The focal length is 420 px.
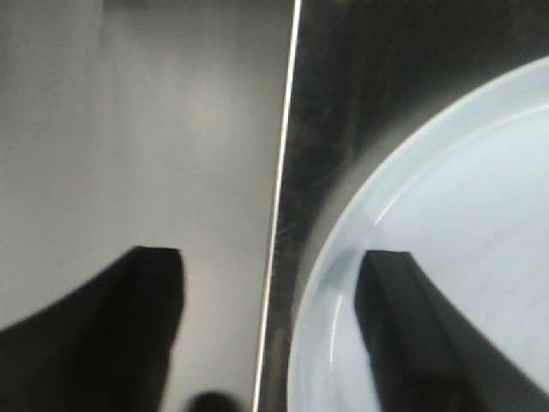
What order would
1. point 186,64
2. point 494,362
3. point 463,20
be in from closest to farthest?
point 494,362 → point 463,20 → point 186,64

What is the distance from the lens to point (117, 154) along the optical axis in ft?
3.296

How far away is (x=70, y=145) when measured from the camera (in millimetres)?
1014

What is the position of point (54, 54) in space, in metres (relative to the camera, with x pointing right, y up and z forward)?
(-0.483, 0.299, 1.000)

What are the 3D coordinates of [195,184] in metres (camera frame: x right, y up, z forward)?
(-0.160, -0.002, 0.992)

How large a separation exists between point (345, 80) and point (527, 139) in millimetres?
55

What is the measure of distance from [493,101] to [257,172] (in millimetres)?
855

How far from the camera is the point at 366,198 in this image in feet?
0.422

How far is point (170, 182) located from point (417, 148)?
0.911 meters

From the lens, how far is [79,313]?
82mm

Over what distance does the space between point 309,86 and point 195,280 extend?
3.050 feet

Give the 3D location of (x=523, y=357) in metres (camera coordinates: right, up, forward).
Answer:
(0.084, -0.056, 0.139)

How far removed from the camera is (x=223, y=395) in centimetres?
101.8

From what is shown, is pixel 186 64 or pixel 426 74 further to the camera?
pixel 186 64

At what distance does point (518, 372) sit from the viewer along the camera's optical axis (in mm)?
73

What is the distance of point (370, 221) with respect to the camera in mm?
130

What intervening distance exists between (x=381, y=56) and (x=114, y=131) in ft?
3.142

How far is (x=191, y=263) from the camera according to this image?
1.004 metres

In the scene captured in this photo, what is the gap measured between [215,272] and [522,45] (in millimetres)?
933

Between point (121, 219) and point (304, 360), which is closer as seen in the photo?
point (304, 360)

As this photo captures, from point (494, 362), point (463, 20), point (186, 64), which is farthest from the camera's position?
point (186, 64)

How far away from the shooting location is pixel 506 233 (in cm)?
13.2

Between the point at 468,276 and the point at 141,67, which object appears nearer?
the point at 468,276
